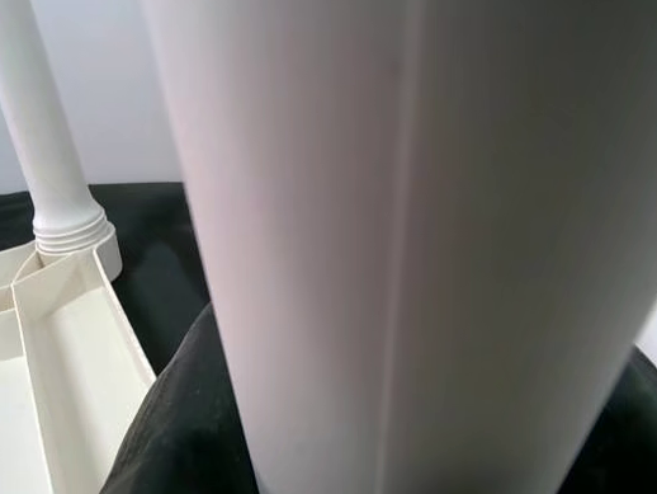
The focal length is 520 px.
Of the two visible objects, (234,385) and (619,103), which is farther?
(234,385)

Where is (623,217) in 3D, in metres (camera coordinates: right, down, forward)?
(0.029, -0.003, 0.050)

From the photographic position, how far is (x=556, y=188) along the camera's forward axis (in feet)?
0.152

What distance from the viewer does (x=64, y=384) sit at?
0.368 m

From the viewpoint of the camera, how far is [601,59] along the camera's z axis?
1.62 inches

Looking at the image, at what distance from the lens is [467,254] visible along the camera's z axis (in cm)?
4.9

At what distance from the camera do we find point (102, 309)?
0.440m

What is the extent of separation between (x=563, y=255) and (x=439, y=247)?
0.013 meters

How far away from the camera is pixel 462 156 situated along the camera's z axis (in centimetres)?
4.4

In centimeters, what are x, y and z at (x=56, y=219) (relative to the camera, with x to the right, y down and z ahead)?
(-23.6, -2.4, 44.7)

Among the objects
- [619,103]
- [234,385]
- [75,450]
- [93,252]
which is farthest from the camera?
[93,252]

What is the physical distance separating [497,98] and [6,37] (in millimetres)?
440

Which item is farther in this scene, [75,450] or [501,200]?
[75,450]

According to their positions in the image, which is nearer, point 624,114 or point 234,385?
point 624,114

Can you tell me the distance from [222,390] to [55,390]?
354mm

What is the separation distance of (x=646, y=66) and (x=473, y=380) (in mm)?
35

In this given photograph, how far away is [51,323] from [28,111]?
17.1 cm

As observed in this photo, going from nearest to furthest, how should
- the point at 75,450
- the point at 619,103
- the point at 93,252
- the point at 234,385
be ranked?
the point at 619,103 < the point at 234,385 < the point at 75,450 < the point at 93,252

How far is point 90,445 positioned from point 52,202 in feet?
0.725

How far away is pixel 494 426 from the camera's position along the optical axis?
6.1 cm

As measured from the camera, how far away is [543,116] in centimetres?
4.3

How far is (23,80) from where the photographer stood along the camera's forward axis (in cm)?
39.4

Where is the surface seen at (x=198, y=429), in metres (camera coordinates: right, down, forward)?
(-0.015, 0.022, 0.061)
